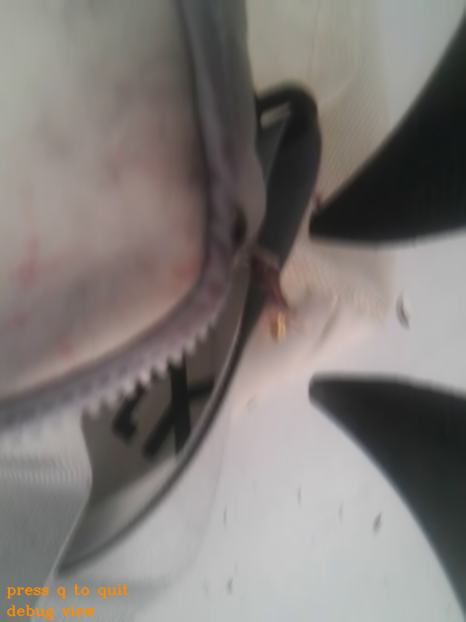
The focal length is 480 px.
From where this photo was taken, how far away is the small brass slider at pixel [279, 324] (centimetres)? 16.6 cm
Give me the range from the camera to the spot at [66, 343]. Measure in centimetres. 8.3 cm
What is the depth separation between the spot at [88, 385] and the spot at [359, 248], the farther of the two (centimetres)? 9.7 cm
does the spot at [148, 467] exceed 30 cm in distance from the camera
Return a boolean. false
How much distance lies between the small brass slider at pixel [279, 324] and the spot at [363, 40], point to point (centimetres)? 12.3 cm
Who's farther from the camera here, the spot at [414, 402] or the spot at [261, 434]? the spot at [261, 434]
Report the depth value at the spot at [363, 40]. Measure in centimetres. 19.4 cm
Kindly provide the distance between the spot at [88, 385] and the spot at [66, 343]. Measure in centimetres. 0.8 cm
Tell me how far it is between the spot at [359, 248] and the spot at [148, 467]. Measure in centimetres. 10.9 cm
